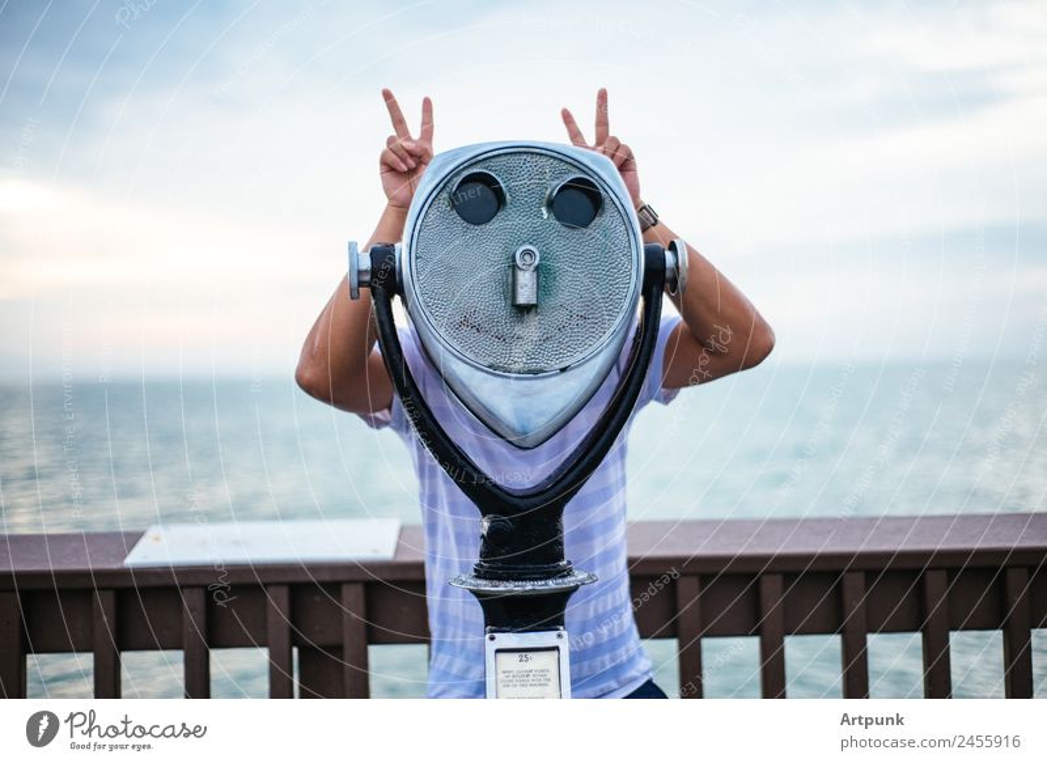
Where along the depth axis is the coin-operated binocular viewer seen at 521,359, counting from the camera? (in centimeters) 304.6 centimeters
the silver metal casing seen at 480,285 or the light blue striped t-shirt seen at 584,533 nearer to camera the silver metal casing
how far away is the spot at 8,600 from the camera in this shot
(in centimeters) 447.6 centimeters
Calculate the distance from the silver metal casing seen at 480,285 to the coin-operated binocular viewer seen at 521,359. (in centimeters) 14.8 centimeters
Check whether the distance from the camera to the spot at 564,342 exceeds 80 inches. yes
